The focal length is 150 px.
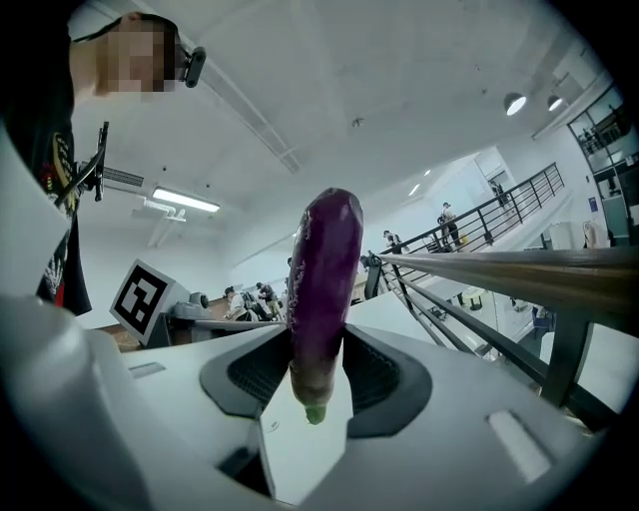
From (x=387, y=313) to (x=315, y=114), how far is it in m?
3.367

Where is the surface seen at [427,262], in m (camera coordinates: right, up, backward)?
(0.450, -0.037, -0.543)

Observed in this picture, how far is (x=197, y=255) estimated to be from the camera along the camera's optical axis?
3581 mm

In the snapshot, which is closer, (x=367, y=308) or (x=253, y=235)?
(x=367, y=308)

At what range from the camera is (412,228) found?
7870 mm

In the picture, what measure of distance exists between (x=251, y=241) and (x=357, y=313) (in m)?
3.859

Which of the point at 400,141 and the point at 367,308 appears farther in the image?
the point at 400,141

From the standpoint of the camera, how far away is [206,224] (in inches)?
147.55

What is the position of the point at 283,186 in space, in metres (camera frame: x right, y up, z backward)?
(-0.941, 1.784, -3.706)

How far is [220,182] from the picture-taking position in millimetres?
2784

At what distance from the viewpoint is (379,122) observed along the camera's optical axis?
2.797 meters

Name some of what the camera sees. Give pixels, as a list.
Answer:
- eggplant (321, 284)

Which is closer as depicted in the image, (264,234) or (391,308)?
(391,308)

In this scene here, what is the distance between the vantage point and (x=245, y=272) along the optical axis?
4.915m

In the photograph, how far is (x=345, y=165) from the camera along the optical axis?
3.310 metres

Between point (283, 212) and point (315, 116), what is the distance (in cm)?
233.1

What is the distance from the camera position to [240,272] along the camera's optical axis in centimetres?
472.0

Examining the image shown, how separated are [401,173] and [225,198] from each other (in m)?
4.376
